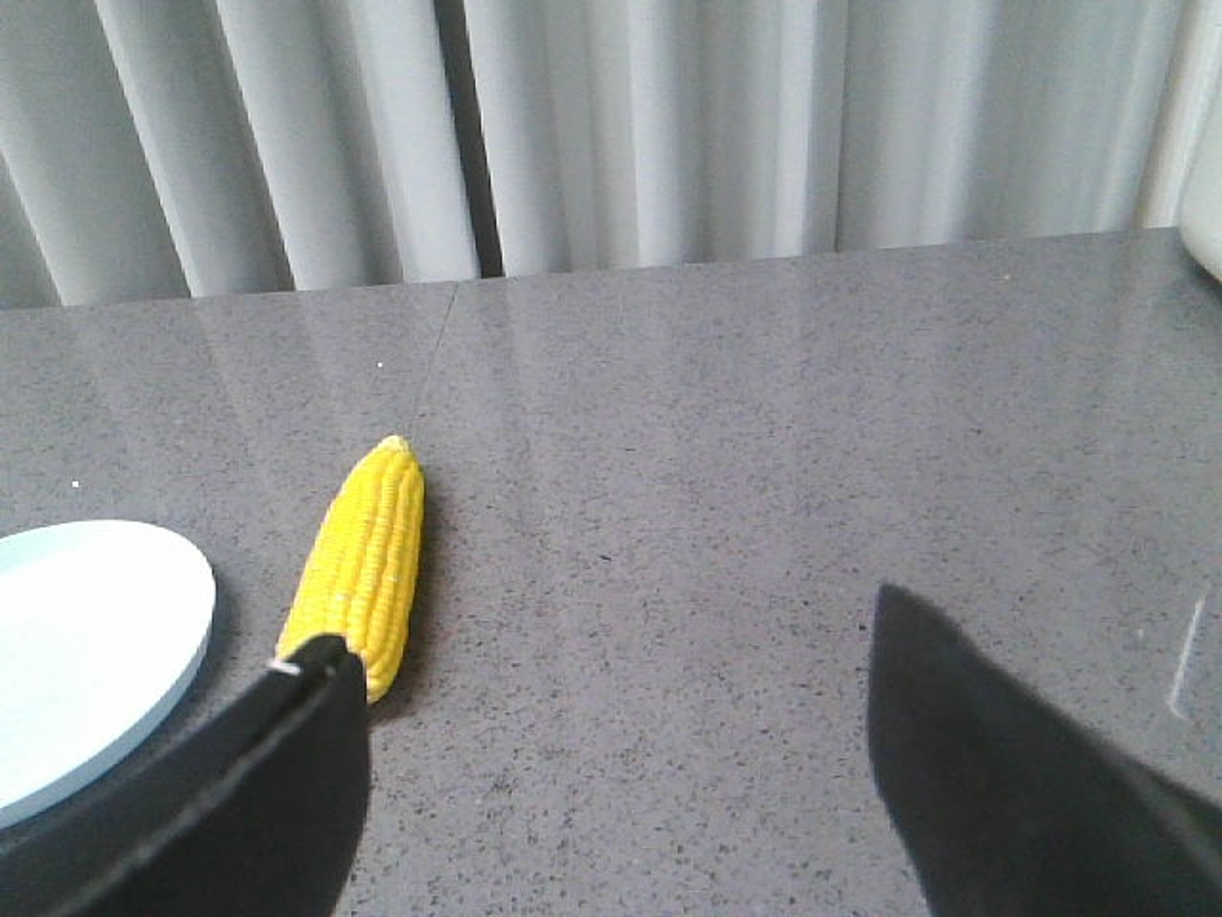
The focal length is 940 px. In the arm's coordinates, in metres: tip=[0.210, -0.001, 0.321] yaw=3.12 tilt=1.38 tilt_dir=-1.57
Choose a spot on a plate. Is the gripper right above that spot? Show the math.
Plate: at (107, 600)
Spot straight below the gripper: below the picture
Offset right in the picture ≈ -0.272 m
Offset up in the picture ≈ 0.268 m
Picture right, in the arm's axes = (cos(yaw), sin(yaw)) = (cos(3.12), sin(3.12)) = (-1.000, 0.022)
Picture up, in the arm's axes = (-sin(yaw), cos(yaw)) = (-0.022, -1.000)
Move = offset right · picture right + offset up · picture up = -0.272 · (-1.000, 0.022) + 0.268 · (-0.022, -1.000) = (0.266, -0.274) m
Target = tip + move = (0.210, -0.001) + (0.266, -0.274) = (0.476, -0.275) m
Distance to move = √(0.266² + (-0.274)²) = 0.382 m
Lined up (within 0.02 m)? 0.382 ≥ 0.02, so no
